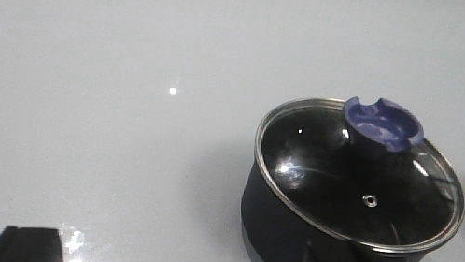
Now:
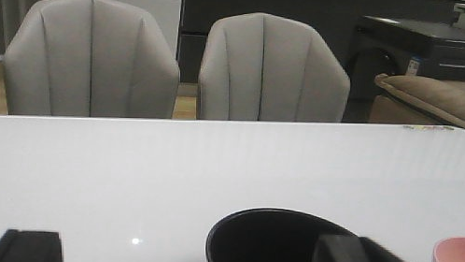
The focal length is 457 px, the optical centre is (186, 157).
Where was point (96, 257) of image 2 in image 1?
[134, 133]
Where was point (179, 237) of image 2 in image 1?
[222, 118]
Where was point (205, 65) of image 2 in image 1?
out of view
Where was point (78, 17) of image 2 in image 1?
out of view
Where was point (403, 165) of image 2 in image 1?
out of view
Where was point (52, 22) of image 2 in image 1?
out of view
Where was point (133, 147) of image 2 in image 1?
[179, 6]
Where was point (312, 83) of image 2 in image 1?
out of view
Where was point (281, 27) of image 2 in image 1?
out of view
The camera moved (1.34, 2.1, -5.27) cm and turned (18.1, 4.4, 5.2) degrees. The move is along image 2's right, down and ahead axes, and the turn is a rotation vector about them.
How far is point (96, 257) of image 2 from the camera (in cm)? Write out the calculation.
Same point in image 1: (134, 133)
Lens distortion: small
Without the rotation = (134, 133) rotated by (-18.1, -4.4, -5.2) degrees = (100, 288)
Parallax in y = 288 - 257 = 31 px
Pixels from centre = 288 - 157 = 131 px
Depth = (focal length × move down - pixels from centre × move ahead) / parallax = (457 × 2.1 - 131 × (-5.27)) / 31 = (959.7 - (-690.37)) / 31 = 1650.07 / 31 = 53.2 cm
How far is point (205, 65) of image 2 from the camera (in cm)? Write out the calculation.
Same point in image 1: out of view, so can't triangulate
Depth ≈ 125.7 cm
